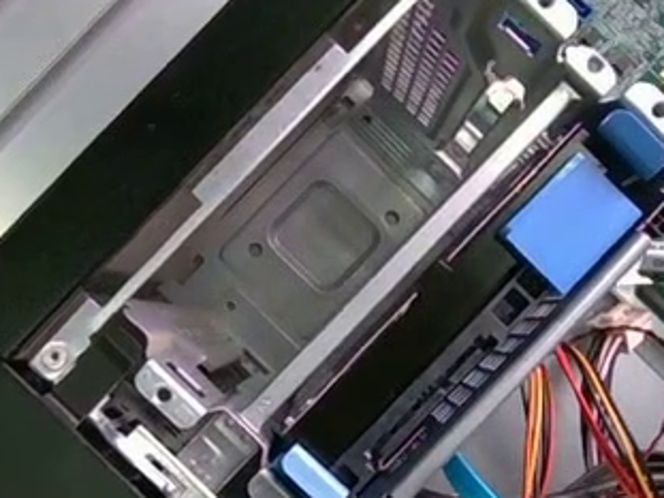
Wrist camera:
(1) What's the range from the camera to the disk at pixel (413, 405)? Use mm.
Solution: It's roughly 193 millimetres from the lens.
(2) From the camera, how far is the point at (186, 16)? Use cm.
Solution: 36.1 centimetres, roughly.
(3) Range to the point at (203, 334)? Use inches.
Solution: I'd estimate 10.6 inches.
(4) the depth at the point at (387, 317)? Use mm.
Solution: It's 197 millimetres away.
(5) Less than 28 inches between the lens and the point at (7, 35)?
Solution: yes
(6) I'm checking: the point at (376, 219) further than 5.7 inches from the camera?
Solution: yes
